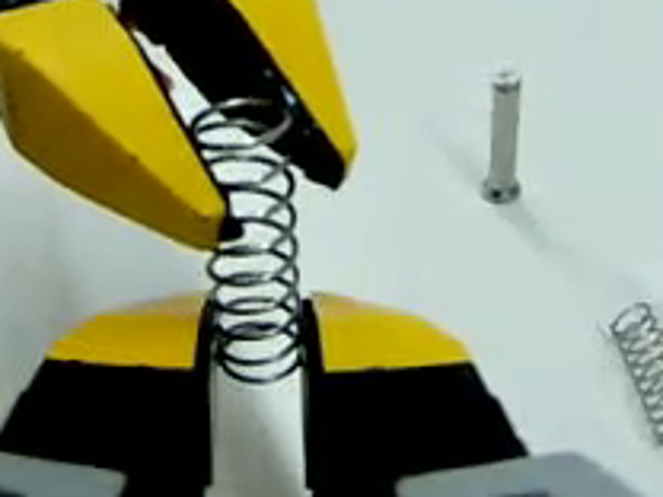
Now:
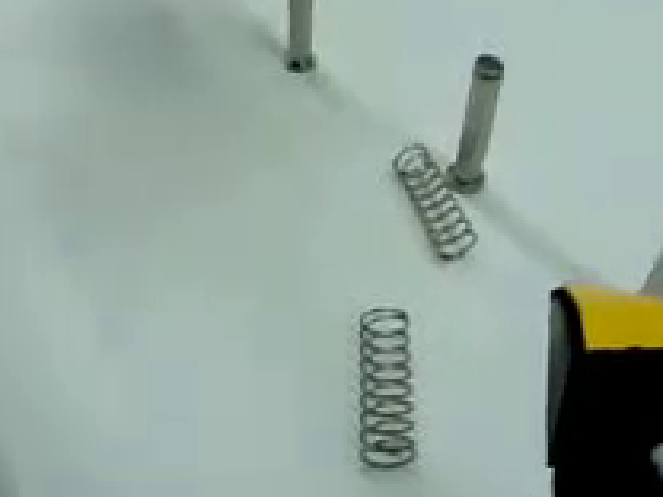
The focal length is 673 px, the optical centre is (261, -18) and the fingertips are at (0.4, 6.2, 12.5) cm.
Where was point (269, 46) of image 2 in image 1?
[465, 169]
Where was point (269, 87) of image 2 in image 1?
[467, 221]
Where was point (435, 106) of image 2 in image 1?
[650, 245]
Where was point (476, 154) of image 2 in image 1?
out of view
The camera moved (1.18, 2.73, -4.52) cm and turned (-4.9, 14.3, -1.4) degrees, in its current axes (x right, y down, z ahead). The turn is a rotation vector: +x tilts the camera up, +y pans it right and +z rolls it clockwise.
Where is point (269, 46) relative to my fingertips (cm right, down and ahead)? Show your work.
In image 1: (465, 169)
Lens distortion: too large to triangulate
Depth by eye ≈ 35.2 cm
Right of the camera = (x − centre x) × depth ÷ focal length = (269 − 261) × 35.2 ÷ 673 = 0.4 cm
Down from the camera = (y − centre y) × depth ÷ focal length = (46 − (-18)) × 35.2 ÷ 673 = 3.3 cm
From the fingertips = (right, down, depth) − fingertips = (0.4, 3.3, 35.2) − (0.4, 6.2, 12.5) = (0.0, -2.9, 22.7) cm
If I closed now, would that point be between the fingertips? no
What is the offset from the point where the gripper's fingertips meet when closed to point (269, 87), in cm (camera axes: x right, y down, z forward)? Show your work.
In image 1: (467, 221)
Lens distortion: too large to triangulate
Depth by eye ≈ 31.8 cm
Right of the camera = (x − centre x) × depth ÷ focal length = (269 − 261) × 31.8 ÷ 673 = 0.4 cm
Down from the camera = (y − centre y) × depth ÷ focal length = (87 − (-18)) × 31.8 ÷ 673 = 5.0 cm
From the fingertips = (right, down, depth) − fingertips = (0.4, 5.0, 31.8) − (0.4, 6.2, 12.5) = (0.0, -1.2, 19.3) cm
If I closed now, would that point be between the fingertips? no
